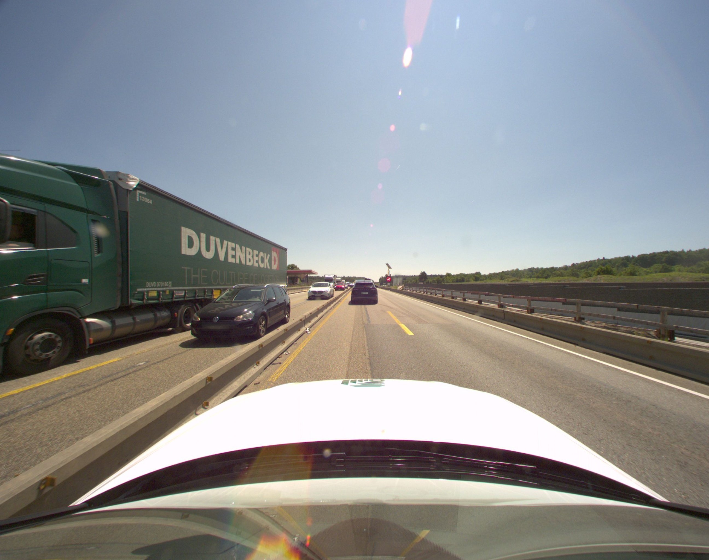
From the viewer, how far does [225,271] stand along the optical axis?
35.1 ft

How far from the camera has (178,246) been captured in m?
7.96

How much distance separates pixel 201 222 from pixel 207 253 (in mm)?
1056

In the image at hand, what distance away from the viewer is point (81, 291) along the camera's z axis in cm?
520

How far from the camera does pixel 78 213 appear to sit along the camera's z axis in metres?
5.21

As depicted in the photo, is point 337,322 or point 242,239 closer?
point 337,322

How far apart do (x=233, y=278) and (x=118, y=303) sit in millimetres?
5383

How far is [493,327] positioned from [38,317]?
10.9 meters

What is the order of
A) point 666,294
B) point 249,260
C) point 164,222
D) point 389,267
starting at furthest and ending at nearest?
1. point 389,267
2. point 666,294
3. point 249,260
4. point 164,222

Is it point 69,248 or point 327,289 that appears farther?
point 327,289

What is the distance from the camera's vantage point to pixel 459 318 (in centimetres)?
1105

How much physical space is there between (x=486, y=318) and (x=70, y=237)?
1265cm

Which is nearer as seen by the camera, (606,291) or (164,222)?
(164,222)

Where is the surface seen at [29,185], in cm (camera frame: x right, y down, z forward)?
(-555, -154, 447)

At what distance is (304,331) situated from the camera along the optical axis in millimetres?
7844

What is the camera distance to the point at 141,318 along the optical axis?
6.71 metres

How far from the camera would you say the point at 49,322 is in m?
4.65

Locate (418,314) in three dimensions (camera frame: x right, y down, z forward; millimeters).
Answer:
(2726, 1624, 12157)

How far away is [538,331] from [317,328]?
22.5 ft

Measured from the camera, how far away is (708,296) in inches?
1067

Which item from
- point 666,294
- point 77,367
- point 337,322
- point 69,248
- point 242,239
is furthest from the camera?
point 666,294

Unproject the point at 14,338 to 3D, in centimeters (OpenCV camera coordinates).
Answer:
(-545, 94, 419)

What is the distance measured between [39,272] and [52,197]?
53.1 inches
